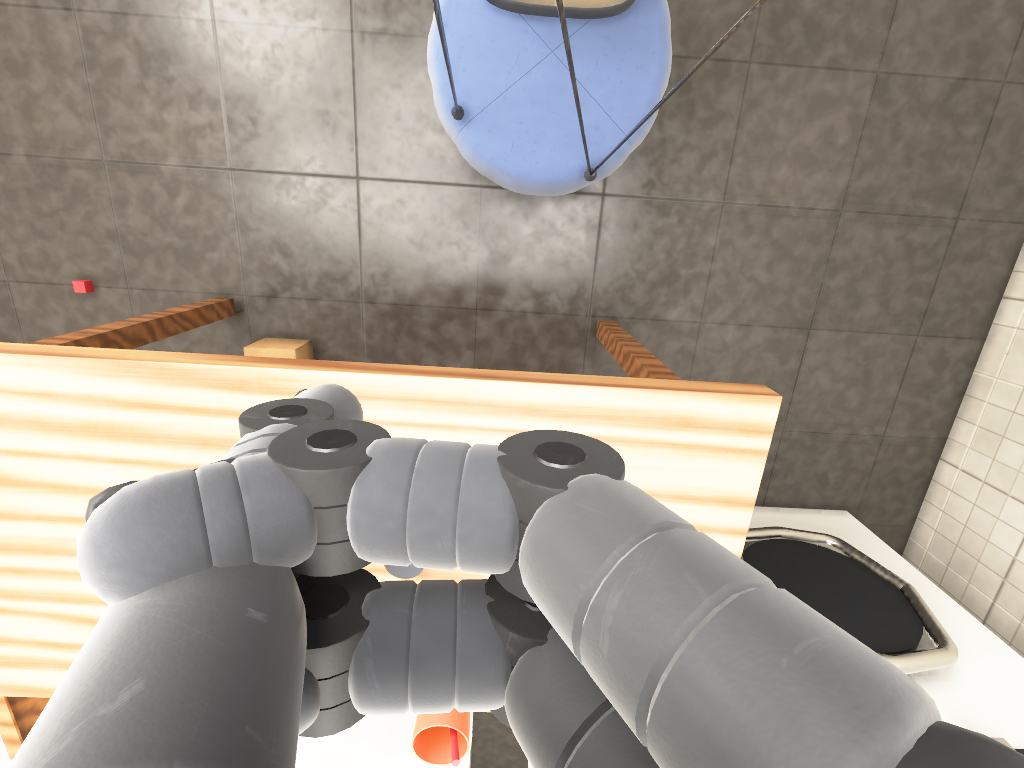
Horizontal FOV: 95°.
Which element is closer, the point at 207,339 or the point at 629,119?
the point at 629,119

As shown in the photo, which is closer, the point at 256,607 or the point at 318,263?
the point at 256,607

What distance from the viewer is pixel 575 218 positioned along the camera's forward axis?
129.5 centimetres

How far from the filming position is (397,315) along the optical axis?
1373 millimetres

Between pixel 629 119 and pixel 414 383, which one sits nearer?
pixel 414 383

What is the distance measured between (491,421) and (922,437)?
5.305ft

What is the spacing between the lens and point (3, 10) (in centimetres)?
112.9

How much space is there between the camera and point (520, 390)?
2.050 ft

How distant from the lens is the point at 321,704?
8.4 cm

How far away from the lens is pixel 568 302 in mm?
1367

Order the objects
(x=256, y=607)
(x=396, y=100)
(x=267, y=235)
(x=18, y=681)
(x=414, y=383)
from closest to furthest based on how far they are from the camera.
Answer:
1. (x=256, y=607)
2. (x=414, y=383)
3. (x=18, y=681)
4. (x=396, y=100)
5. (x=267, y=235)

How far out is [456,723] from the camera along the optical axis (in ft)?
2.12

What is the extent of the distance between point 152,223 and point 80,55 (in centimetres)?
40.0

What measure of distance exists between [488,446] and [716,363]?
1.49m

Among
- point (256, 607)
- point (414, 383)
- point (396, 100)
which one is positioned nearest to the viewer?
point (256, 607)

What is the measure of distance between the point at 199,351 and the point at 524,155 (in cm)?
109.6

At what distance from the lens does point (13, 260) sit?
4.301ft

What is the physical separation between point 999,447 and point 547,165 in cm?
152.0

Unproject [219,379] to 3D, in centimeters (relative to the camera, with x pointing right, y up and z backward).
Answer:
(-38.1, 0.6, -61.5)

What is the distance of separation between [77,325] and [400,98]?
1139 mm

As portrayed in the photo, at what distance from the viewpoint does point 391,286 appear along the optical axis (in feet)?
4.42

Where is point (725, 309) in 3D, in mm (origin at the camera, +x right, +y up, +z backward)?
(625, 218, -1380)

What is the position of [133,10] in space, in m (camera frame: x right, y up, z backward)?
(-0.909, 0.897, -1.132)
